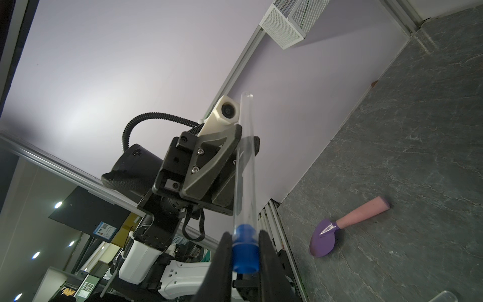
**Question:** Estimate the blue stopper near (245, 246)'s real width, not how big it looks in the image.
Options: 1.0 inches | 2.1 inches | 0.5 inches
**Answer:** 0.5 inches

